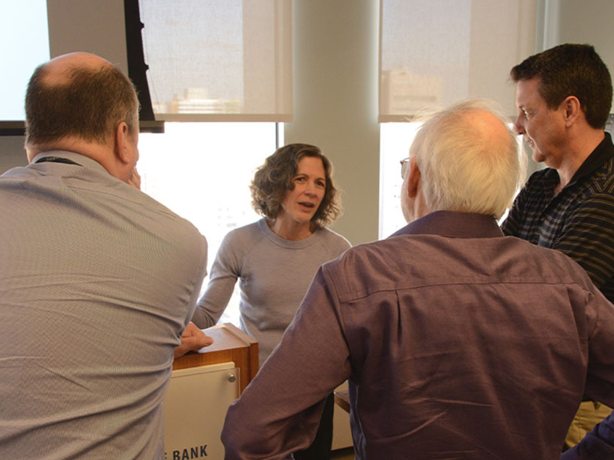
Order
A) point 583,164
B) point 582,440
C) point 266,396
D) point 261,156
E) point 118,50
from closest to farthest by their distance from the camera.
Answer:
point 266,396
point 582,440
point 583,164
point 118,50
point 261,156

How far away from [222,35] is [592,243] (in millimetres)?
2093

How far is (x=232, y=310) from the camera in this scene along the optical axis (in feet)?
10.3

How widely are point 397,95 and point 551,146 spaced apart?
165cm

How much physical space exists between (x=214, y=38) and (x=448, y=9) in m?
1.51

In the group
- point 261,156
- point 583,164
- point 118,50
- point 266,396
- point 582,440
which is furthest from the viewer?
point 261,156

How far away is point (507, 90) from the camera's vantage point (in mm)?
3454

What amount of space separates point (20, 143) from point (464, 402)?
234 cm

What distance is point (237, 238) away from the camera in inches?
88.4

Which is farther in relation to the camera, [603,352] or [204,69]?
[204,69]

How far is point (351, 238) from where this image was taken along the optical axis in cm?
326

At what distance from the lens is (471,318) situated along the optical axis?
0.91 metres

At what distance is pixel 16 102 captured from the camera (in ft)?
7.58

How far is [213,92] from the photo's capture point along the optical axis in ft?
9.01

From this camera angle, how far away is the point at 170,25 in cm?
263

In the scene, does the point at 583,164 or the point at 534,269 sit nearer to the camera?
the point at 534,269

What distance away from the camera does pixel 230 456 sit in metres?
0.94

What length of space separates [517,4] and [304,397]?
3.39 m

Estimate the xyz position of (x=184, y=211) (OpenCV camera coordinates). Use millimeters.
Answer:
(-698, -107, 2945)

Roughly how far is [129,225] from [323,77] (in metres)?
2.28

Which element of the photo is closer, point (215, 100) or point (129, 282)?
point (129, 282)

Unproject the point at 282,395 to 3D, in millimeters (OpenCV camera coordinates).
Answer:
(-43, 288, 907)

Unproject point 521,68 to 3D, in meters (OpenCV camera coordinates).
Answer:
(0.70, -0.53, 1.72)
